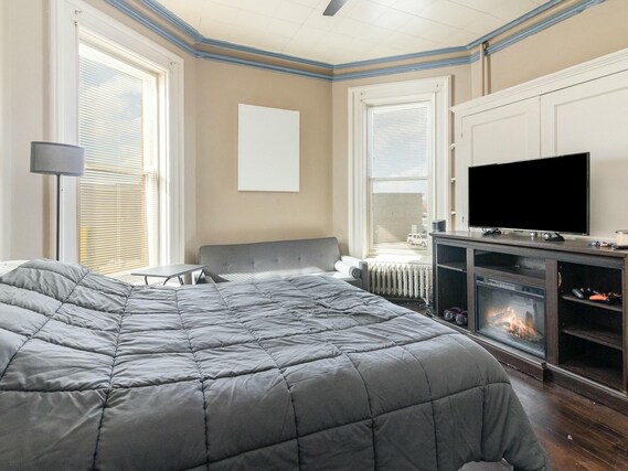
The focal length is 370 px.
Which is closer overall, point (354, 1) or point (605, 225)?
point (605, 225)

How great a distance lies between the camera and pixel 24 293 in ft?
4.54

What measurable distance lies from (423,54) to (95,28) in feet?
10.4

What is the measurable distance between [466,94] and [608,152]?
1.81m

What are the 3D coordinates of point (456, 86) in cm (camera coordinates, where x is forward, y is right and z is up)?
(405, 158, 165)

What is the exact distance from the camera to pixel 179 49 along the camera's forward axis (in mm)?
3687

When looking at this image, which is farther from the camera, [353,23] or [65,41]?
[353,23]

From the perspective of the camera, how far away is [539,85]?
296cm

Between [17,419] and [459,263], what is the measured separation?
3.39 meters

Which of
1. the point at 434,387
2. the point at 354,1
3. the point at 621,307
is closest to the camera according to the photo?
the point at 434,387

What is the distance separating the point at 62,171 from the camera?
2.25m

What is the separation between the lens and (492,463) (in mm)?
1645

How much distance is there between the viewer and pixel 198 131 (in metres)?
3.94

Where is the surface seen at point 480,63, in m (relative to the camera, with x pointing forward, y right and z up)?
(3.81, 1.74, 1.80)

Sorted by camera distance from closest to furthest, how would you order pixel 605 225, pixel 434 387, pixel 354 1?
1. pixel 434 387
2. pixel 605 225
3. pixel 354 1

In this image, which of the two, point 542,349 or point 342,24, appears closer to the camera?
point 542,349

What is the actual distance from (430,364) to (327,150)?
3.67m

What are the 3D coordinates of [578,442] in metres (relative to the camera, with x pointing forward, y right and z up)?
(1.79, 1.31, -1.02)

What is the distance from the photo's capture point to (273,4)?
3.22 metres

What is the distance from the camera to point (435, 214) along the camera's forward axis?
166 inches

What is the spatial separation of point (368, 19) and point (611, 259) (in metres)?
2.80

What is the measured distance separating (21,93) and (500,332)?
12.4ft

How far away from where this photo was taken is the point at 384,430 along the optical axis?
1129mm
